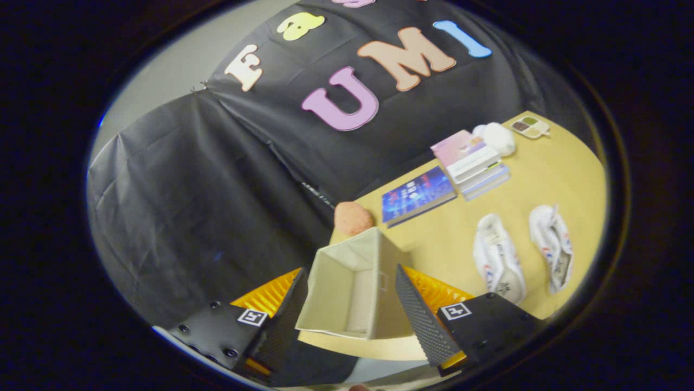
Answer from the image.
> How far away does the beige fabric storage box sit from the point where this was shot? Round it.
48 centimeters.
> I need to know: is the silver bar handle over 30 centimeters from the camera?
Not found.
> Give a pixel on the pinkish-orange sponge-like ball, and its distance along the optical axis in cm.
<353, 218>, 66 centimeters
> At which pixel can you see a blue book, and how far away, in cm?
<417, 196>, 58 centimeters
